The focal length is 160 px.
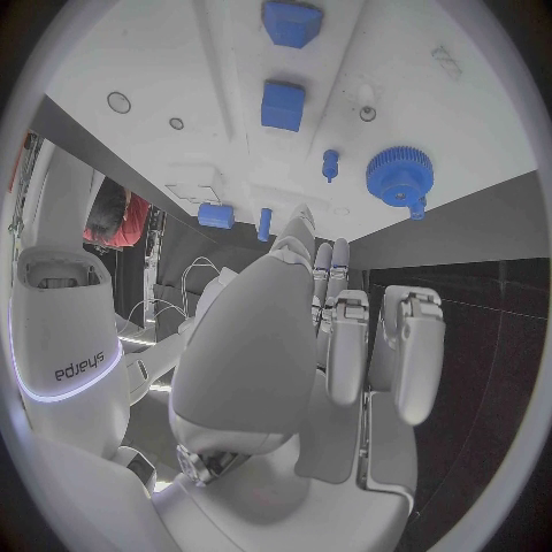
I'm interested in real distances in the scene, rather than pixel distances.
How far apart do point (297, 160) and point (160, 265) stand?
4.883 feet

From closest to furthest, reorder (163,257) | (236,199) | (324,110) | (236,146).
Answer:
1. (324,110)
2. (236,146)
3. (236,199)
4. (163,257)

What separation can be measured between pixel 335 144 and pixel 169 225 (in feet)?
4.60

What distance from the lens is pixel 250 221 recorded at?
0.35m

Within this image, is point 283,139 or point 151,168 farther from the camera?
point 151,168

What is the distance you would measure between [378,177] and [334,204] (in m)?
0.10

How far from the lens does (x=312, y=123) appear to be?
84 mm

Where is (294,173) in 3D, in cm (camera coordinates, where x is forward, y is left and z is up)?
(15.6, -1.9, 9.1)

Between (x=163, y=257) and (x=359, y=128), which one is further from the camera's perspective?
(x=163, y=257)

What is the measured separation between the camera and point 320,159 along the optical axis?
0.421 feet

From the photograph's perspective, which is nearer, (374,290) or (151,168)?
(151,168)

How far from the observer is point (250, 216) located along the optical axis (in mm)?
318

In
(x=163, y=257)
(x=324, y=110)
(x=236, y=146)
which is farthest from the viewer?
(x=163, y=257)

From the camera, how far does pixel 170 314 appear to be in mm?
1117

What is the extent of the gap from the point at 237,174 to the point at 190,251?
45.56 inches

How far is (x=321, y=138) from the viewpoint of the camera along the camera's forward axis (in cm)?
10.4

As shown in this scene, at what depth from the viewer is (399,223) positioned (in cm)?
19.5

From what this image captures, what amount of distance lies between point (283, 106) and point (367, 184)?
10.3 cm

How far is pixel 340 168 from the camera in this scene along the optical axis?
133 millimetres

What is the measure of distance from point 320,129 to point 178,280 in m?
1.37

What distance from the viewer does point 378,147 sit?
0.307 ft

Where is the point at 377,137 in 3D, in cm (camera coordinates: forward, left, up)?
(8.5, -7.5, 8.4)

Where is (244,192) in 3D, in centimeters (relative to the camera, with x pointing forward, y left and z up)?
(21.6, 4.9, 10.1)
